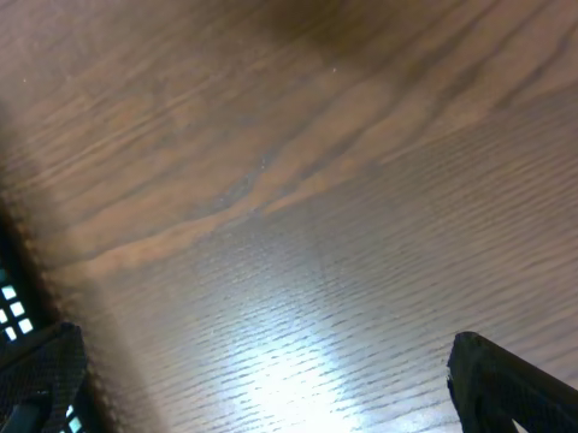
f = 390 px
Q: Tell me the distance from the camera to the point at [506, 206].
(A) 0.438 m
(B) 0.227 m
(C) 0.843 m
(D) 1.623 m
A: B
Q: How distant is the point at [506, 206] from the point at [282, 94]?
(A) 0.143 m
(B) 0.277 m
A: A
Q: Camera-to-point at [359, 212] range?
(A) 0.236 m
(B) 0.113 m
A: A
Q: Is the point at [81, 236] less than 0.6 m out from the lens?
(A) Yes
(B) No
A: A
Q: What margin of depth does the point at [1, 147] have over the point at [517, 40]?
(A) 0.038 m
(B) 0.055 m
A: A
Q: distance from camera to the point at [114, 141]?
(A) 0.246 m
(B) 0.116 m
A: A
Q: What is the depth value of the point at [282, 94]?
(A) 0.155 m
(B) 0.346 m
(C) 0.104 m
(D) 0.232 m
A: D
